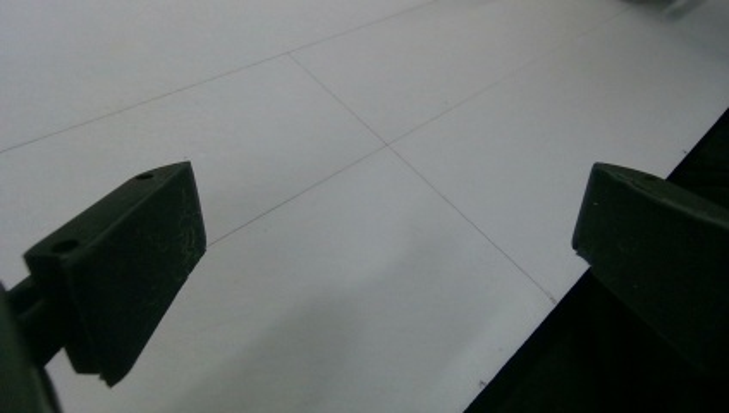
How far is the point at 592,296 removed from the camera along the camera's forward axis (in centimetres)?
16.4

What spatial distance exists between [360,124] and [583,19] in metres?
0.238

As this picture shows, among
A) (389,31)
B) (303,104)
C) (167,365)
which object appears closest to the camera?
(167,365)

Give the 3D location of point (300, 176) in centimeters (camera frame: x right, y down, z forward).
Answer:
(-3.1, -1.5, 17.9)

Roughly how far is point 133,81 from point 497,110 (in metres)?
0.207

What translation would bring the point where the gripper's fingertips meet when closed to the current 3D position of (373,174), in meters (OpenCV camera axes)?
(0.000, -0.011, 0.078)

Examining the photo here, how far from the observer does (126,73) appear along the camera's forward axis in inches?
7.97

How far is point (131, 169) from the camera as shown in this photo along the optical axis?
0.168m

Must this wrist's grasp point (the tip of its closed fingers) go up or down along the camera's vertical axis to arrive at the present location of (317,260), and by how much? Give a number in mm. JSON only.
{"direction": "down", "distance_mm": 27}

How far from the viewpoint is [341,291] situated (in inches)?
5.89

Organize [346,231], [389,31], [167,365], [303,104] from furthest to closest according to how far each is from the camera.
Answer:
[389,31], [303,104], [346,231], [167,365]

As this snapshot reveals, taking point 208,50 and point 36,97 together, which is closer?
point 36,97

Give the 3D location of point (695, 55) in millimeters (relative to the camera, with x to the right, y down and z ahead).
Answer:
(265, -121, 297)

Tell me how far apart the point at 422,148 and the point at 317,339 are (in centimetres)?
11.3

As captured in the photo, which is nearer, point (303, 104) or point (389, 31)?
point (303, 104)

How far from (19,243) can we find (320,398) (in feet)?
0.424

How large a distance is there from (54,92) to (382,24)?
0.199 meters

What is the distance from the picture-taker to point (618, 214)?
0.076 m

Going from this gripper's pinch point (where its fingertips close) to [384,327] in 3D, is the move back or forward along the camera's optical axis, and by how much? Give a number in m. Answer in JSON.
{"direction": "forward", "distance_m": 0.036}

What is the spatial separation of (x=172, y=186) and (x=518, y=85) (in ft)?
0.759

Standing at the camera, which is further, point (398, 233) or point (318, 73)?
point (318, 73)

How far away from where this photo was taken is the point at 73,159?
0.547 ft

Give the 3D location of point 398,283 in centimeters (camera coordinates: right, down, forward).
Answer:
(1.4, 3.2, 15.5)

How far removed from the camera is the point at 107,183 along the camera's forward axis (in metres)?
0.162

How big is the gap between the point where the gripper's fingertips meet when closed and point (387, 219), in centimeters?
6.6

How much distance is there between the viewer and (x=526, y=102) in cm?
23.5

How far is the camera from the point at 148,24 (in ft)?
0.750
